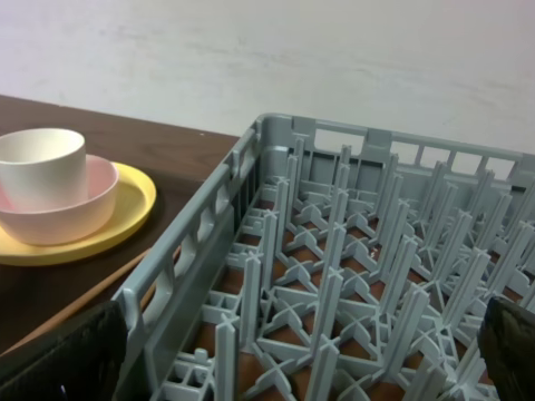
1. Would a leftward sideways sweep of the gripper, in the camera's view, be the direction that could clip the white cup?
yes
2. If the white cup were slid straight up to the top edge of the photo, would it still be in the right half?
no
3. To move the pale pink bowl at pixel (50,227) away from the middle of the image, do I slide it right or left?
left
